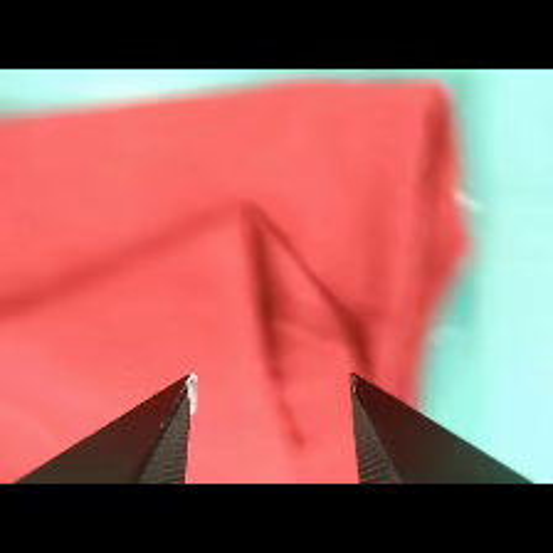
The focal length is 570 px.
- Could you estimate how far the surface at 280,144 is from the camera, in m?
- The camera is 0.251 m from the surface at 280,144.
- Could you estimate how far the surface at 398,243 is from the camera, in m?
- The camera is 0.249 m from the surface at 398,243.
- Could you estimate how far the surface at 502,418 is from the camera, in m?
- The camera is 0.258 m from the surface at 502,418.
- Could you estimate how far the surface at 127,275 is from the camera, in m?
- The camera is 0.281 m from the surface at 127,275.
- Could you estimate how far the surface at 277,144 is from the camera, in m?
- The camera is 0.251 m from the surface at 277,144.
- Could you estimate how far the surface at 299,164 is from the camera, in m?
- The camera is 0.251 m from the surface at 299,164.
